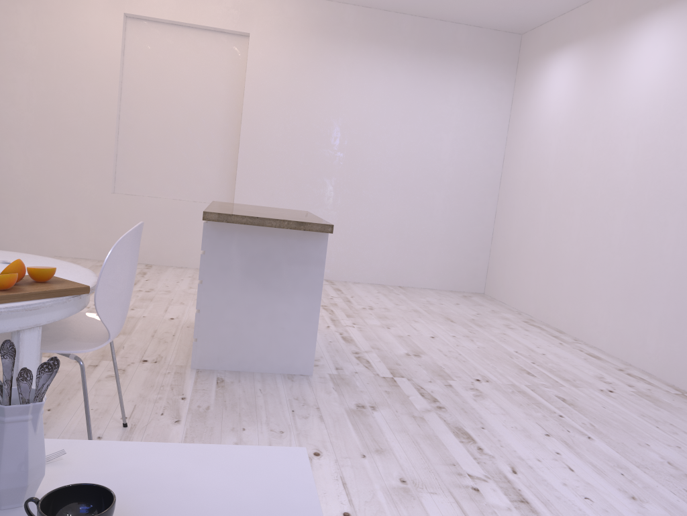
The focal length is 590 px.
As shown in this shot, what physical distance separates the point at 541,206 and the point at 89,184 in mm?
4521

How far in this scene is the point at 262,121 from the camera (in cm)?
624

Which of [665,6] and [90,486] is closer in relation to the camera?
[90,486]

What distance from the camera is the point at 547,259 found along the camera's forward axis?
5.64 meters

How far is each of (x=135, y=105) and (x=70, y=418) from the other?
4.47 metres

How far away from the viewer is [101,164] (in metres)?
6.02

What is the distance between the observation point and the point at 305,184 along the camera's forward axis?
6.41m

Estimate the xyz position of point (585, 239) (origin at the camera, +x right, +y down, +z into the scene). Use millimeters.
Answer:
(2056, -157, 5057)

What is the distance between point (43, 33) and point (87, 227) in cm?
191

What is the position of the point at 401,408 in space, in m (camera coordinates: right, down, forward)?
(0.28, 0.74, 2.92)

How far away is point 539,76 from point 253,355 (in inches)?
178

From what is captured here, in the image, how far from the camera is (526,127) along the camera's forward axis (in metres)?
6.30

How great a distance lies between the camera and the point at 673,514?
2173 mm

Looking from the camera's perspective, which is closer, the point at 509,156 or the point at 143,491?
the point at 143,491

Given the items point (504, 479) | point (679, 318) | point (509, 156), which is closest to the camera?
point (504, 479)

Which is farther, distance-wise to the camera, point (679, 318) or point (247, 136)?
point (247, 136)

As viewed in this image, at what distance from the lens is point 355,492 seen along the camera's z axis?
2.07m

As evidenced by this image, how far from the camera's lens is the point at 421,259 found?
6751 mm

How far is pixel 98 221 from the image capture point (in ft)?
20.0

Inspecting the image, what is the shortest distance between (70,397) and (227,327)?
0.84 m

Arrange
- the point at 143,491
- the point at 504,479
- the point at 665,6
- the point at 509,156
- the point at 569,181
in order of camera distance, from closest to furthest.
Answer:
1. the point at 143,491
2. the point at 504,479
3. the point at 665,6
4. the point at 569,181
5. the point at 509,156

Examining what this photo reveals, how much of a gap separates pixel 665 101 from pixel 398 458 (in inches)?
134

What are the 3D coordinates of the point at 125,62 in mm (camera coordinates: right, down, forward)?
(-2222, -1990, 6055)
